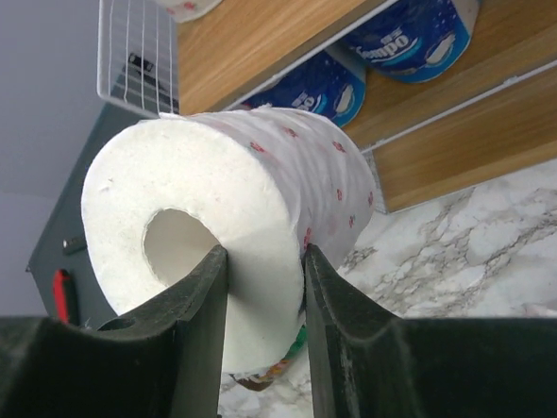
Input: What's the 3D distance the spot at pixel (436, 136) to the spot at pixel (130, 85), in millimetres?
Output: 485 mm
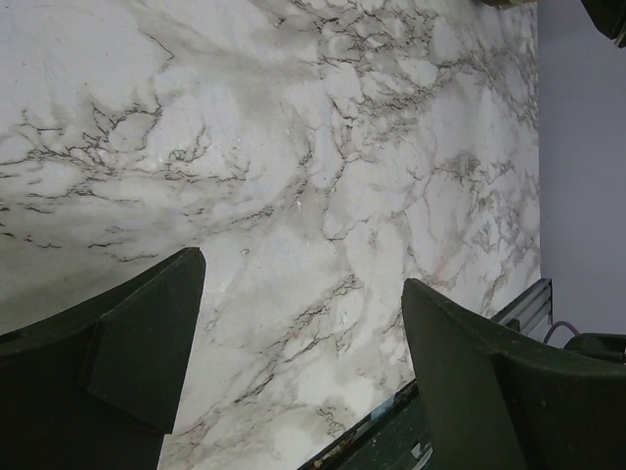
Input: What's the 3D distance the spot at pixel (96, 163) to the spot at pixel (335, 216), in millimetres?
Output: 157 mm
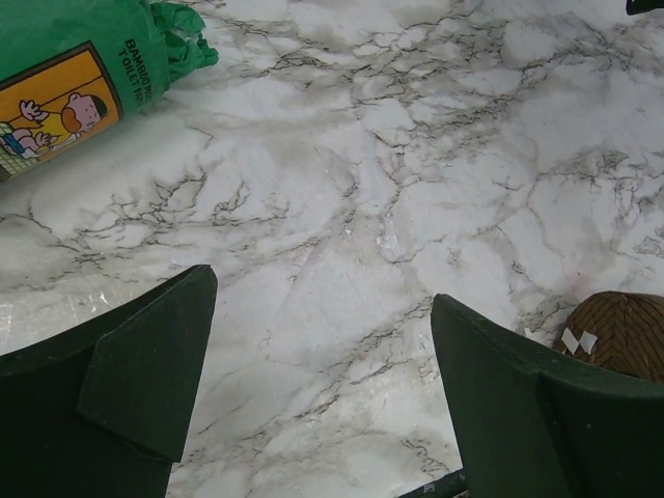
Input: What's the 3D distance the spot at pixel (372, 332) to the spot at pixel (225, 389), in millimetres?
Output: 100 mm
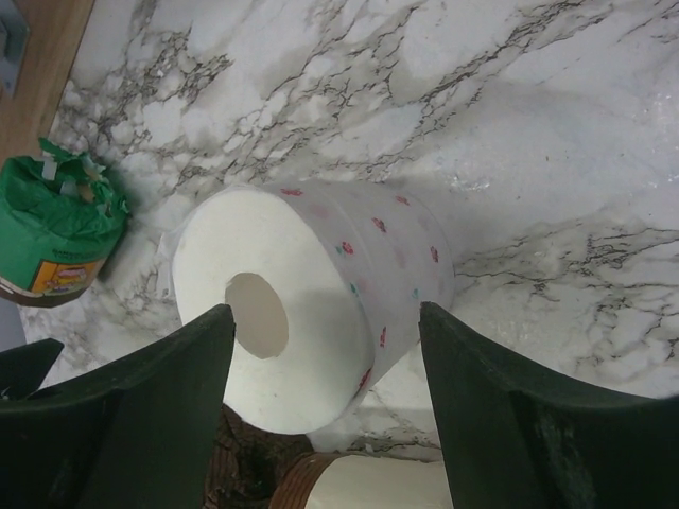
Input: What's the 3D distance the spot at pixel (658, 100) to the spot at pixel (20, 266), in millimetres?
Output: 487 mm
